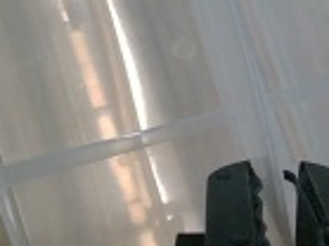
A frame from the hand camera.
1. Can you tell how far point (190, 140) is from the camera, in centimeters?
31 cm
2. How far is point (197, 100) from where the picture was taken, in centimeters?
31 cm
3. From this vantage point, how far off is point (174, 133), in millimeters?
306 mm
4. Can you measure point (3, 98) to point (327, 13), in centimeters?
20 cm
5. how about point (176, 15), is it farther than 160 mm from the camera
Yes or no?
yes
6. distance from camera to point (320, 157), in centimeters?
30 cm
